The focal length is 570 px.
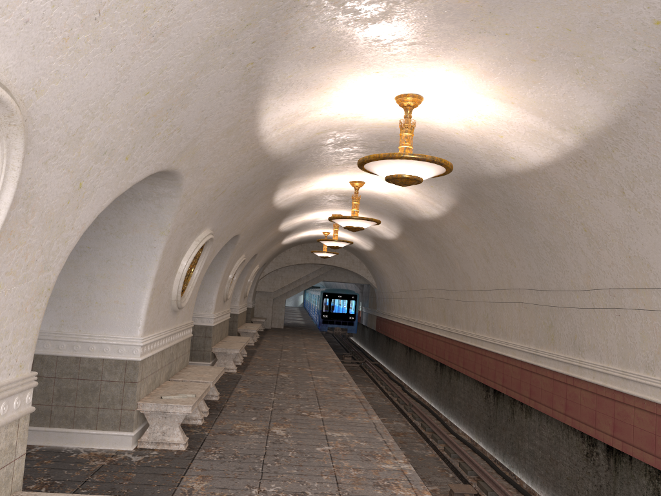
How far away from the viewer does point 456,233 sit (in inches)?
441

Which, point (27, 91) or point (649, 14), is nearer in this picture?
point (27, 91)

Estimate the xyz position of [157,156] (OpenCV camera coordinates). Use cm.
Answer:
(-133, -71, 442)

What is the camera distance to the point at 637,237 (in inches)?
234

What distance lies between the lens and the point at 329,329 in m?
33.6

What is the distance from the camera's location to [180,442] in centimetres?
643

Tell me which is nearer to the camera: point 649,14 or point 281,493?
point 649,14

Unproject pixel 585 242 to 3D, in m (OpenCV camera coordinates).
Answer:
(3.11, -0.07, 6.98)

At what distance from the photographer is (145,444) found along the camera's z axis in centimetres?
640

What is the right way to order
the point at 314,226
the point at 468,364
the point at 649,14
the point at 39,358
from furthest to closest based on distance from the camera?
1. the point at 314,226
2. the point at 468,364
3. the point at 39,358
4. the point at 649,14

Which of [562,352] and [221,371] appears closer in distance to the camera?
[562,352]

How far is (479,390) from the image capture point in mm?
11898

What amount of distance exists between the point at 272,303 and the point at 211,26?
23.6 meters

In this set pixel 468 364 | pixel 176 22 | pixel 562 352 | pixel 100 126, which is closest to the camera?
pixel 176 22

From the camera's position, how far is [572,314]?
7882 millimetres

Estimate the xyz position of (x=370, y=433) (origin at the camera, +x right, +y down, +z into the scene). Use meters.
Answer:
(0.55, 2.54, 7.87)

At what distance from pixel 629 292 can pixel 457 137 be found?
267 centimetres

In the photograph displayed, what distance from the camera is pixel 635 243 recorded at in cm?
603

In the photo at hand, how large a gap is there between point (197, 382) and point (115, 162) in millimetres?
4966

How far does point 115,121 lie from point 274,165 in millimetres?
4451

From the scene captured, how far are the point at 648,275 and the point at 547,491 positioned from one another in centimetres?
425

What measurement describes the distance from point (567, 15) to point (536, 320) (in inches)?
236

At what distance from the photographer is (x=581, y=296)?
7538 mm
